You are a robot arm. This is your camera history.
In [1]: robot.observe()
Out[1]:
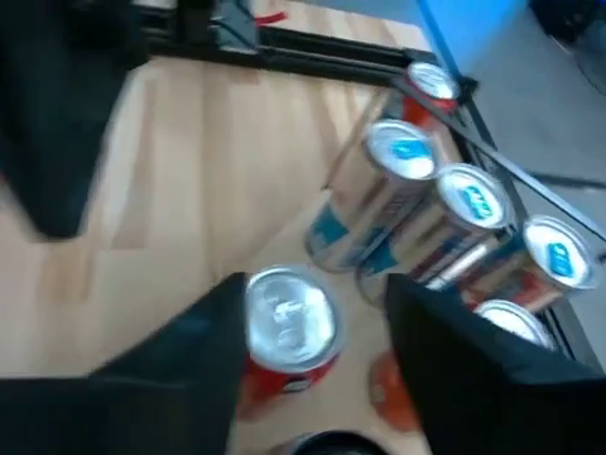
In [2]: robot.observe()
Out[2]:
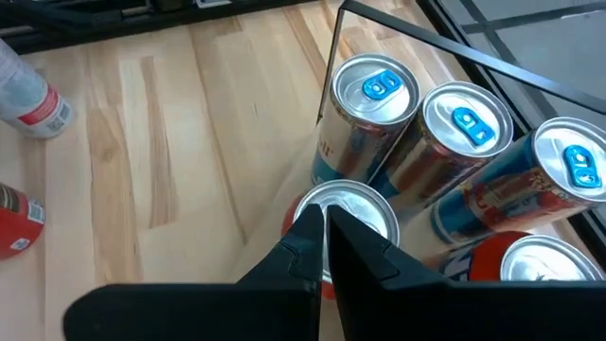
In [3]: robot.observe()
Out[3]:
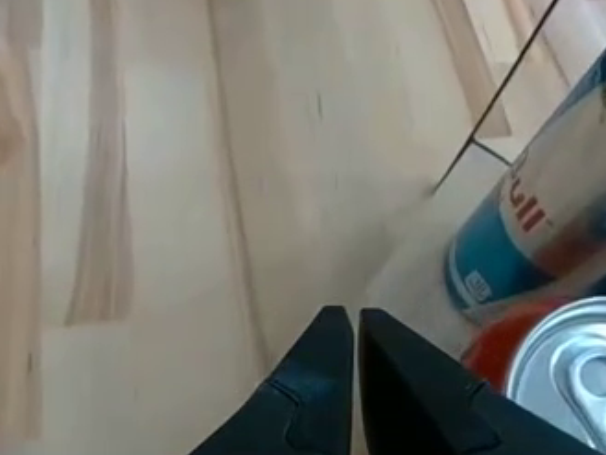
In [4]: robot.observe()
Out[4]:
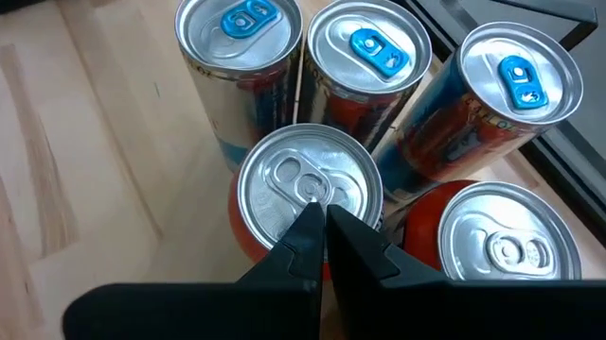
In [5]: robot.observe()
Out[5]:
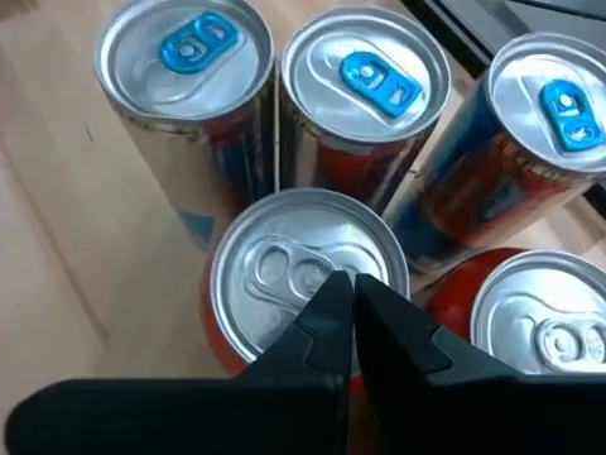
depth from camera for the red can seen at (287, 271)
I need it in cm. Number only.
11.3
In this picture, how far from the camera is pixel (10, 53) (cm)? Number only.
33.3
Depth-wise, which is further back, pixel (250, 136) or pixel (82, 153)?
pixel (82, 153)
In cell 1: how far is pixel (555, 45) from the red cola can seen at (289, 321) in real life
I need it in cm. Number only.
366.5
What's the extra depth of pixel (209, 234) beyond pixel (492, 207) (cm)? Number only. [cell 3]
9.8
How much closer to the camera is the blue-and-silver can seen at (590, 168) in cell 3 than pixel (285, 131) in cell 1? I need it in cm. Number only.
35.0
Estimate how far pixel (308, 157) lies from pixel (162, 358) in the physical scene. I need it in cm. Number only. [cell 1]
44.5
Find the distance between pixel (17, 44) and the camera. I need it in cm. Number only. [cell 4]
32.4
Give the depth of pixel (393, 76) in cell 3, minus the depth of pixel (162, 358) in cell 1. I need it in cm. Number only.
30.0
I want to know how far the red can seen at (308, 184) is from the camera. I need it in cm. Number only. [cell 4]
11.7
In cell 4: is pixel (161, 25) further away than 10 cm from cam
yes
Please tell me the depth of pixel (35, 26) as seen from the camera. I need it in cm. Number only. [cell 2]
38.3
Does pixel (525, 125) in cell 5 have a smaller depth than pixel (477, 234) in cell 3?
yes
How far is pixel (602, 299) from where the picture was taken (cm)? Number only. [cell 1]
176.8
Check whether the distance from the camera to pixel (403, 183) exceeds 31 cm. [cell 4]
no
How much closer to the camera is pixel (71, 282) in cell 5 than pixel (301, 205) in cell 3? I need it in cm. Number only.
4.5
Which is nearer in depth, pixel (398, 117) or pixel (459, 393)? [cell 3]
pixel (459, 393)
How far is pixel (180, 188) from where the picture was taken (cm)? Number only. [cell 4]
28.1
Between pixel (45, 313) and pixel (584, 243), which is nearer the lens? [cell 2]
pixel (45, 313)
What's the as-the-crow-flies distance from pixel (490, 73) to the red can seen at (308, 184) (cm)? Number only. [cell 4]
9.0
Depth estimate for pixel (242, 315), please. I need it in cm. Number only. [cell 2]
3.4
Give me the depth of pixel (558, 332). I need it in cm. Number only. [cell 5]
11.2
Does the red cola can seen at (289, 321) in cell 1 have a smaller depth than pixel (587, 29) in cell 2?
yes
